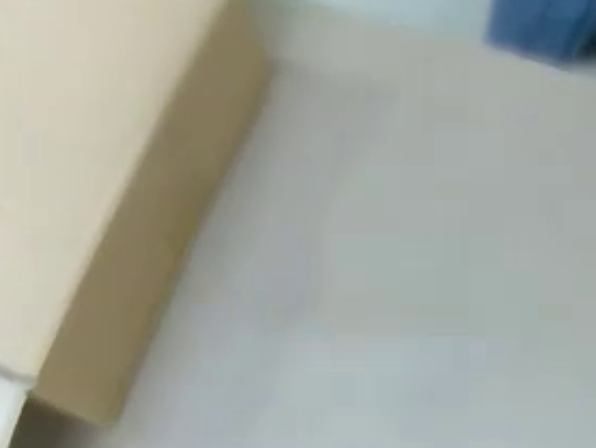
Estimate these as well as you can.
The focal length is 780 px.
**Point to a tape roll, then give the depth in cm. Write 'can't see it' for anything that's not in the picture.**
can't see it

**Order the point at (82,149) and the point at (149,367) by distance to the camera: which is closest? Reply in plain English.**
That would be the point at (82,149).

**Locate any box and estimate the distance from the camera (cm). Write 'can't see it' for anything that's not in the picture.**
(3,188), 36 centimeters

